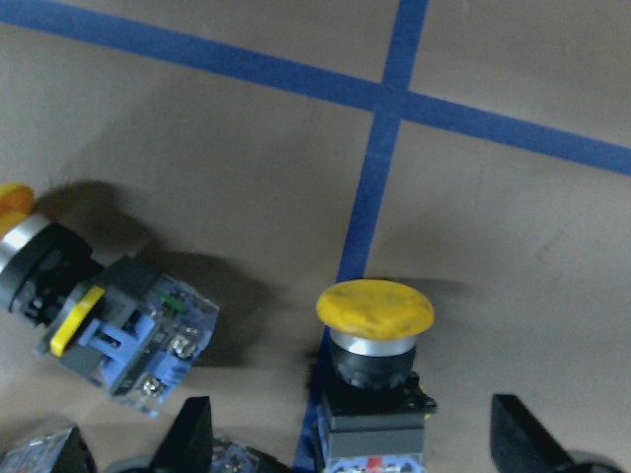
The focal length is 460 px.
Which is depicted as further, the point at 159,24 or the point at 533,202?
the point at 533,202

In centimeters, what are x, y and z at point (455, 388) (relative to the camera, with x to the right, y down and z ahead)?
(5.6, 6.3, 18.7)

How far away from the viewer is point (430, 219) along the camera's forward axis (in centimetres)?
17.2

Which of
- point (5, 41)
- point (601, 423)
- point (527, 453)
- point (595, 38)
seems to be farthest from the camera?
point (601, 423)

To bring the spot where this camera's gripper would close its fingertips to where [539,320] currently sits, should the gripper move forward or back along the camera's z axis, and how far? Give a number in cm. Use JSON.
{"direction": "forward", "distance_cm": 2.5}

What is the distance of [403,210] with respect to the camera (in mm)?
171

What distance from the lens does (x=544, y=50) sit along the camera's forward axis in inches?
6.52

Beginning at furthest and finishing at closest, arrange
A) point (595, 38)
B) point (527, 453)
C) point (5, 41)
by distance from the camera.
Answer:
point (595, 38) > point (5, 41) > point (527, 453)

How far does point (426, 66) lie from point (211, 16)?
76 millimetres

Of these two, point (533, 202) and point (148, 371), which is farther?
point (533, 202)

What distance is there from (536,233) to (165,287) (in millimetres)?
140

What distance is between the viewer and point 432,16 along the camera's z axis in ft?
0.522

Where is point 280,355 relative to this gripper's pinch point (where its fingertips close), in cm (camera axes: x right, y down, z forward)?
(-2.7, -1.2, 1.5)

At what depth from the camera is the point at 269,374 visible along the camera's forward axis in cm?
17.7

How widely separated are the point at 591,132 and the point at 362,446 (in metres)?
0.143

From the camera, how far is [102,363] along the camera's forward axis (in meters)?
0.137

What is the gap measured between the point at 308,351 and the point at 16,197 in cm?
11.1

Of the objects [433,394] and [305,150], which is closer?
[305,150]

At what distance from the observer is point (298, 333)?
6.89 inches

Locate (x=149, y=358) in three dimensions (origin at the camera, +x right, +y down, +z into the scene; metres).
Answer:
(-0.052, 0.037, 0.138)

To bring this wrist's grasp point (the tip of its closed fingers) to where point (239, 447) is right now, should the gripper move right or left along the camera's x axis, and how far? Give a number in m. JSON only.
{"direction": "left", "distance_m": 0.043}

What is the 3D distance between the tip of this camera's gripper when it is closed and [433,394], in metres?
0.044

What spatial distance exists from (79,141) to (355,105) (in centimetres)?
9.5

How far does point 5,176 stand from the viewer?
0.154m

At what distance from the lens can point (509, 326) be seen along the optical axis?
7.26 inches

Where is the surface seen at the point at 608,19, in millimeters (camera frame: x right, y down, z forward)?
(106, -80, 166)
